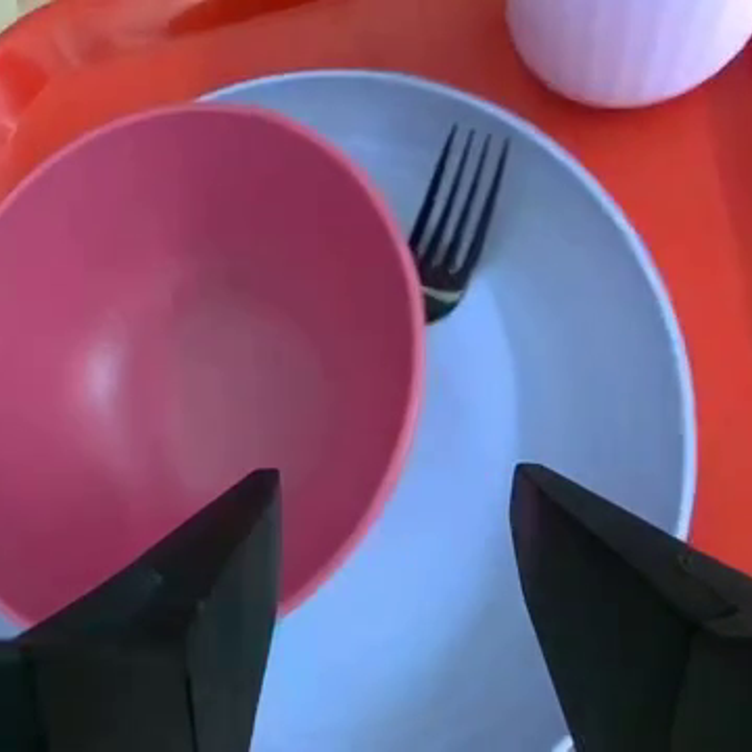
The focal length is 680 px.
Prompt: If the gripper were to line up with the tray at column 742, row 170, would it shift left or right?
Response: Right.

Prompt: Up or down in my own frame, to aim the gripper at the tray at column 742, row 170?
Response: Up.

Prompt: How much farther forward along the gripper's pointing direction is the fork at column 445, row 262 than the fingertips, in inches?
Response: 5.4 in.

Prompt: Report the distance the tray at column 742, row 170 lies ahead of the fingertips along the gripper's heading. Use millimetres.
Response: 138 mm.

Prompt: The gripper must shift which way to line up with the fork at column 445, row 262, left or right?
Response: Right.

